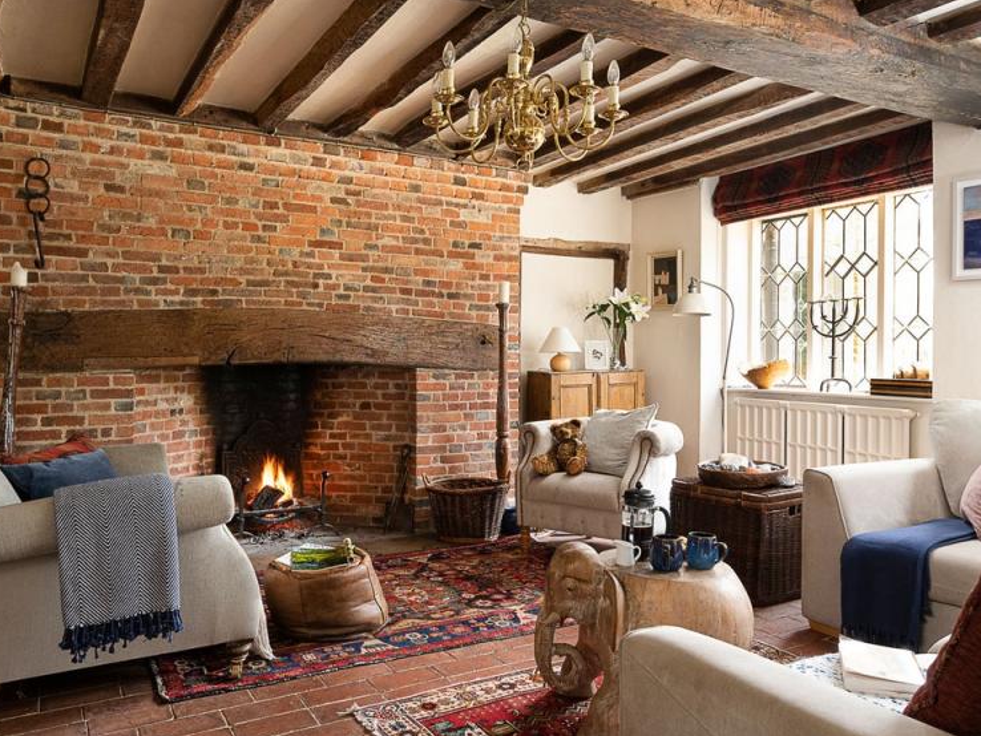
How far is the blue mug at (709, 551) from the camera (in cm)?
245.9
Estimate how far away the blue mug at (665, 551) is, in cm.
244.1
